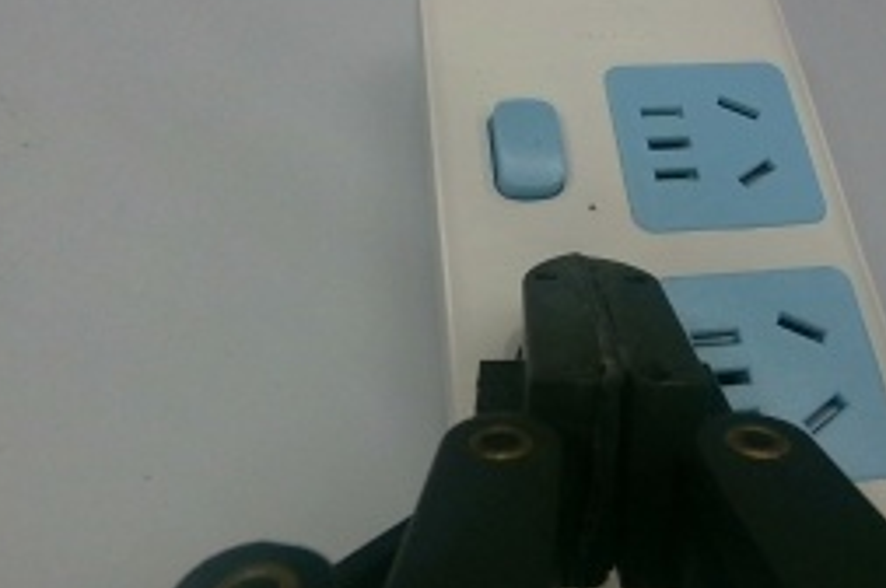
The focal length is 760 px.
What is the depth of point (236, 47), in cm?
16.7
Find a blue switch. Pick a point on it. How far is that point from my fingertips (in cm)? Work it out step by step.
Where the fingertips would meet: at (577, 323), depth ≈ 11.2 cm
Blue switch: at (527, 138), depth ≈ 12.5 cm
Forward = object depth − fingertip depth = 12.5 − 11.2 = 1.3 cm
Right of the fingertips ≈ -0.7 cm
Down from the fingertips ≈ -3.0 cm
Distance = √(forward² + right² + down²) = √(1.3² + (-0.7)² + (-3.0)²) = 3.3 cm
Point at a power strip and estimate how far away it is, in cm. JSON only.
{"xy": [628, 148], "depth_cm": 12.9}
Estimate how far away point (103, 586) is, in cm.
11.9
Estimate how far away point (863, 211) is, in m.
0.165
